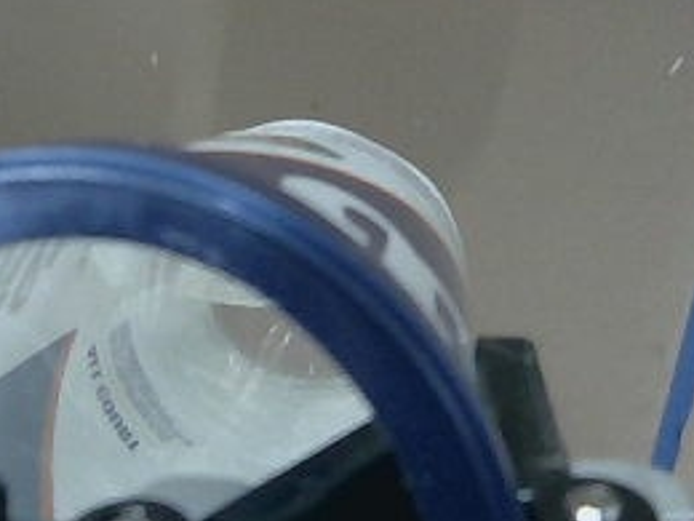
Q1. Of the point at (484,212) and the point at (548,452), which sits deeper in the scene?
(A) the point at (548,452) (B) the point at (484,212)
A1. (B)

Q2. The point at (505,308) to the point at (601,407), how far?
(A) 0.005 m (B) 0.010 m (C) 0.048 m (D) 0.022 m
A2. (C)

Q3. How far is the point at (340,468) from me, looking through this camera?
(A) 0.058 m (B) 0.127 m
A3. (B)

